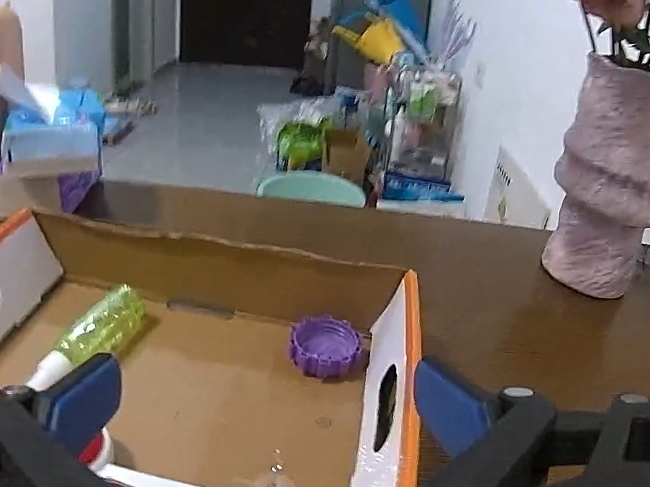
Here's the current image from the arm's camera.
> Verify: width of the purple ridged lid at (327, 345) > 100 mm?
no
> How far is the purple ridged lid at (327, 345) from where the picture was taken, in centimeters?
38.2 cm
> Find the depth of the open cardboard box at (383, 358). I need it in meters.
0.352 m
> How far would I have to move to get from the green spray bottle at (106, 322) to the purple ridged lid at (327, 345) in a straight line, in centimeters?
16.2 cm
